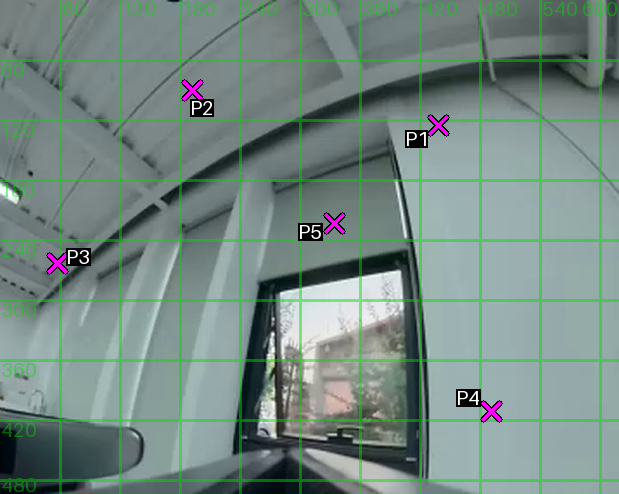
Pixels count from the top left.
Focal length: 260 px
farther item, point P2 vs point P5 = Point P2
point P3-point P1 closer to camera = Point P1
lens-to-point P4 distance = 42.0 centimetres
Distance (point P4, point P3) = 480.5 centimetres
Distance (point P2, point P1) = 140.1 centimetres
